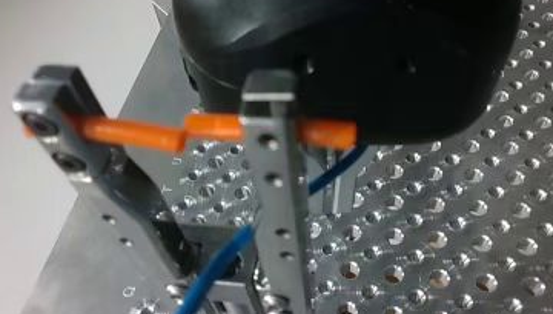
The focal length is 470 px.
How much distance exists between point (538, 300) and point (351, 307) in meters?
0.080

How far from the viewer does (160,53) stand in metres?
0.338

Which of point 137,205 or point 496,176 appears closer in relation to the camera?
point 137,205

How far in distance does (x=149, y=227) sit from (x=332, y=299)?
149 millimetres

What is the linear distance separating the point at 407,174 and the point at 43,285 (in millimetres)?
191

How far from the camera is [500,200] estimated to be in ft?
0.747

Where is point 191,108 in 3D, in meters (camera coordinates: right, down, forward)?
(-0.054, -0.030, 0.297)

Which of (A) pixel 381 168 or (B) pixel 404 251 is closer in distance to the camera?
(B) pixel 404 251

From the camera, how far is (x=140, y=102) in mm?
307

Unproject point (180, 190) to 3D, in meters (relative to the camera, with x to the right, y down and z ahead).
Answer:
(-0.052, 0.018, 0.256)

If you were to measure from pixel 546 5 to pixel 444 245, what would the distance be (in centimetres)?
20.8

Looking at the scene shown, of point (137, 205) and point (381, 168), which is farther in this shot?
point (381, 168)

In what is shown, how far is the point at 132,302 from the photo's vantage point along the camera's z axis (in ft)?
0.717

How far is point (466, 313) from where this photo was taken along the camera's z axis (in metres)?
0.196

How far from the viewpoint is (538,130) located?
9.97 inches

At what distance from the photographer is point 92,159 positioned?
63mm

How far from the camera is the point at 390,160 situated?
251 mm
